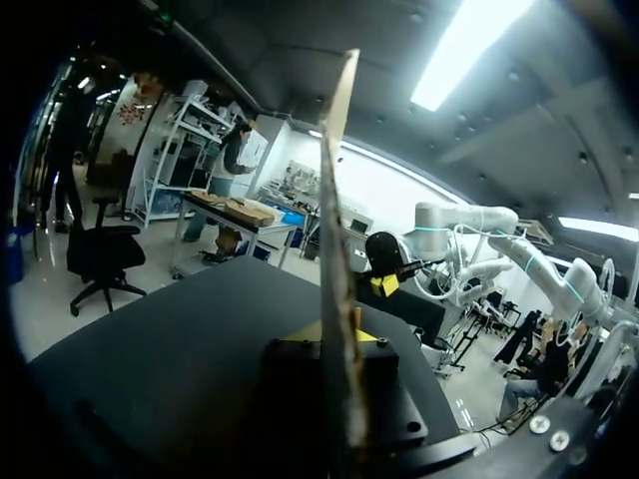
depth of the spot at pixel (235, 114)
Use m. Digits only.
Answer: 2.684
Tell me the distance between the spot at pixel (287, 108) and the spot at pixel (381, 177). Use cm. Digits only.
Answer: 278.8
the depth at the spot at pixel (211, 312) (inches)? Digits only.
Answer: 15.0
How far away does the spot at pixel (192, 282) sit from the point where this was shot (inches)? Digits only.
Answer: 17.2
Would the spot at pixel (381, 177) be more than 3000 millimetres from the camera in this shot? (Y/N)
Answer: Y
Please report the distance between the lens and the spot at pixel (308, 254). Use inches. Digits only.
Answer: 148.2
